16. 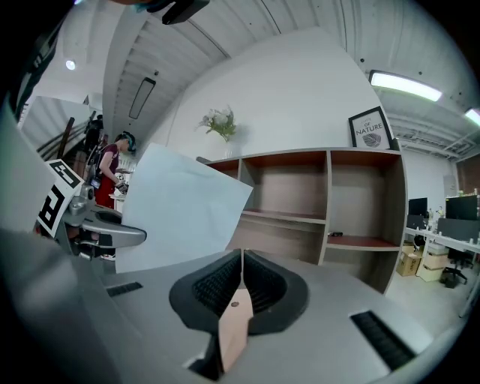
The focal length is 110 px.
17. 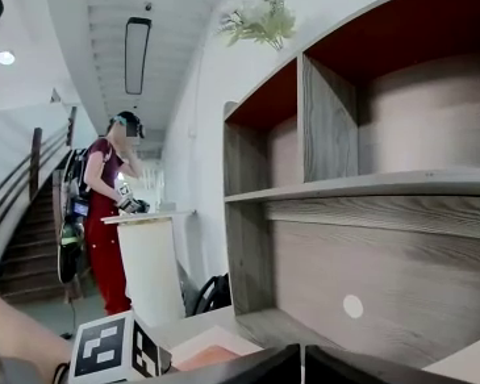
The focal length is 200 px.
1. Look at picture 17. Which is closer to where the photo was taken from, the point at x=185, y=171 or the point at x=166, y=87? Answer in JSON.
{"value": "point at x=185, y=171"}
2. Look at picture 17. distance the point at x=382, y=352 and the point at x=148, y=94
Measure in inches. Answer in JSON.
{"value_in": 152.4}
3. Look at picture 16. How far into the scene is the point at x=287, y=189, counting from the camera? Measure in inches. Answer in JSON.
{"value_in": 18.9}
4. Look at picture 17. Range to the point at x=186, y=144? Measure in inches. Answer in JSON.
{"value_in": 74.3}
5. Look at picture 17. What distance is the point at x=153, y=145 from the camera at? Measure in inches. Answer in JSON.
{"value_in": 177.3}
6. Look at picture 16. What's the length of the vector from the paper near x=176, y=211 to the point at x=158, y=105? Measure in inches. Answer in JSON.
{"value_in": 118.3}
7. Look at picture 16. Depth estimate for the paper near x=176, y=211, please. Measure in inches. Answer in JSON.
{"value_in": 7.3}
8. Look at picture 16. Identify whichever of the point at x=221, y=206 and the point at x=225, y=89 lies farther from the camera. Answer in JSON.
{"value": "point at x=225, y=89"}
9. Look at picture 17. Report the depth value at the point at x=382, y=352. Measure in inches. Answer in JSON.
{"value_in": 8.6}
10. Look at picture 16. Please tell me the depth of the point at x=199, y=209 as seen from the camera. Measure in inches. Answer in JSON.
{"value_in": 8.0}
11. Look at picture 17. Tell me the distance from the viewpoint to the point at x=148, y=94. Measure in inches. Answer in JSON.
{"value_in": 124.7}
